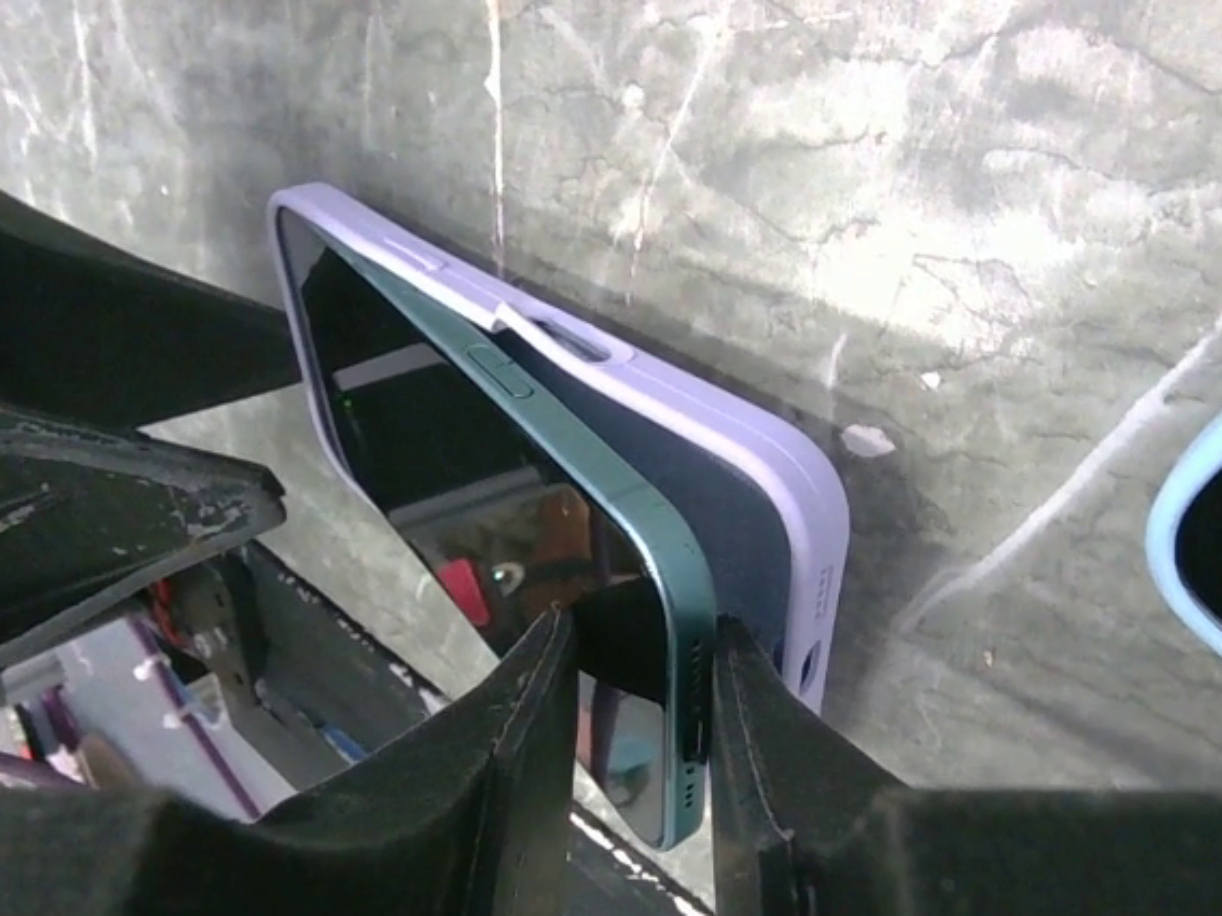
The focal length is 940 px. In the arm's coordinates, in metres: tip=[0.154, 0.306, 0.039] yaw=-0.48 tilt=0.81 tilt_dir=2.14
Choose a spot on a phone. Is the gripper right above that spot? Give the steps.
Phone: at (542, 529)
Spot straight below the gripper: (758, 560)
Offset right in the picture ≈ -0.016 m
Offset up in the picture ≈ 0.015 m
Picture right, in the arm's axes = (cos(yaw), sin(yaw)) = (cos(-0.48), sin(-0.48)) = (0.887, -0.462)
Picture up, in the arm's axes = (-sin(yaw), cos(yaw)) = (0.462, 0.887)
Move = offset right * picture right + offset up * picture up = -0.016 * (0.887, -0.462) + 0.015 * (0.462, 0.887) = (-0.007, 0.021) m
Target = tip + move = (0.154, 0.306) + (-0.007, 0.021) = (0.147, 0.327) m
Distance to move = sqrt((-0.007)^2 + 0.021^2) = 0.022 m
Lined up (within 0.02 m)? 0.022 >= 0.02, so no
